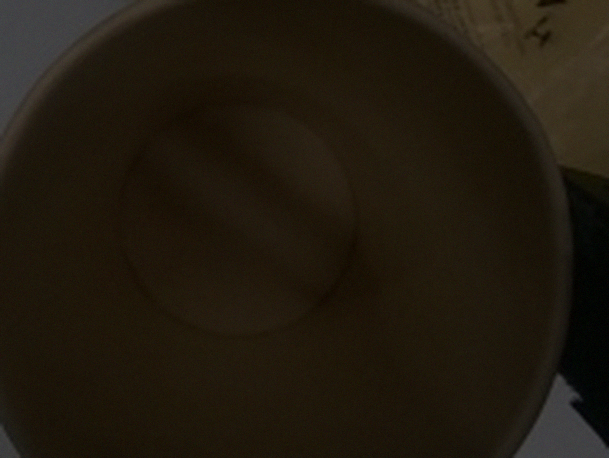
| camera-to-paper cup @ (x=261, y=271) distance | 16.3 cm |
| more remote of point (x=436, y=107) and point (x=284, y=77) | Point (x=284, y=77) |
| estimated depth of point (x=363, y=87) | 10.6 cm |
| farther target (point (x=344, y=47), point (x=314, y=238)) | Point (x=314, y=238) |
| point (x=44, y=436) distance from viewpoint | 8.0 cm |
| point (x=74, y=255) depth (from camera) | 11.4 cm |
